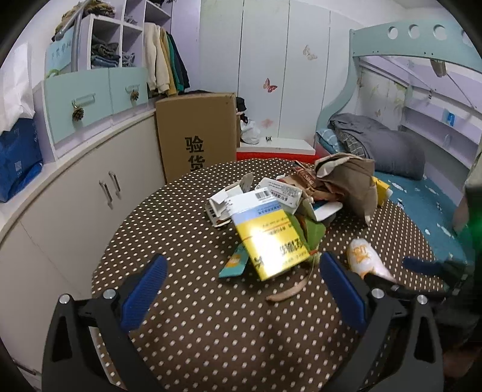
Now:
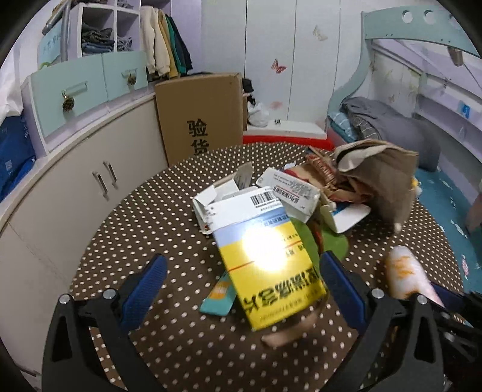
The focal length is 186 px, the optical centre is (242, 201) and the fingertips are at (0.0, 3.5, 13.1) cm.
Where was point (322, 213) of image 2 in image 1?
[305, 205]
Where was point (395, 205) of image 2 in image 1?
[363, 201]
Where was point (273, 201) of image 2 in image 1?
[270, 196]
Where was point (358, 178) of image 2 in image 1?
[332, 182]
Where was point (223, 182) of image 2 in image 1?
[232, 187]
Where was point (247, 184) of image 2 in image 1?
[248, 190]
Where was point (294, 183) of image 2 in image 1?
[284, 187]
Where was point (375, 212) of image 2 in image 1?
[349, 209]
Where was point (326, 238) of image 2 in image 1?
[309, 224]
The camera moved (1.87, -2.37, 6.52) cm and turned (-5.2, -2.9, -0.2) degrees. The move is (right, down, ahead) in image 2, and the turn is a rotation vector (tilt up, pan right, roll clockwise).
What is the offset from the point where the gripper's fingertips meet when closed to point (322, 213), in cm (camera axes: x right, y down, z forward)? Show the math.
Same point in image 1: (305, 205)
Lens distortion: small
Corrected for the turn = (305, 205) rotated by (5.2, 2.9, 0.2) degrees = (316, 188)
Disparity in y = 188 - 213 = -25 px
Pixels from centre = 188 - 201 = -13 px
Depth = (focal length * move down - pixels from centre * move ahead) / disparity = (186 * (-2.37) - (-13) * 6.52) / (-25) = (-440.82 - (-84.76)) / (-25) = -356.06 / (-25) = 14.2 cm
Right of the camera ~ 6.6 cm
Down from the camera ~ 1.0 cm
Offset = (right, down, depth) - fingertips = (6.6, 1.0, 14.2) - (0.0, 3.5, 13.1) = (6.6, -2.5, 1.1) cm
If I closed now, would that point be between the fingertips? no
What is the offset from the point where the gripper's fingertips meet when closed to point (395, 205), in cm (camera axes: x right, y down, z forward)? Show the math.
Same point in image 1: (363, 201)
Lens distortion: large, but it has little effect on this depth
Corrected for the turn = (363, 201) rotated by (5.2, 2.9, 0.2) degrees = (377, 184)
Disparity in y = 184 - 205 = -21 px
Pixels from centre = 184 - 201 = -17 px
Depth = (focal length * move down - pixels from centre * move ahead) / disparity = (186 * (-2.37) - (-17) * 6.52) / (-21) = (-440.82 - (-110.84)) / (-21) = -329.98 / (-21) = 15.7 cm
Right of the camera ~ 17.4 cm
Down from the camera ~ 0.4 cm
Offset = (right, down, depth) - fingertips = (17.4, 0.4, 15.7) - (0.0, 3.5, 13.1) = (17.4, -3.1, 2.6) cm
If I closed now, would that point be between the fingertips? no
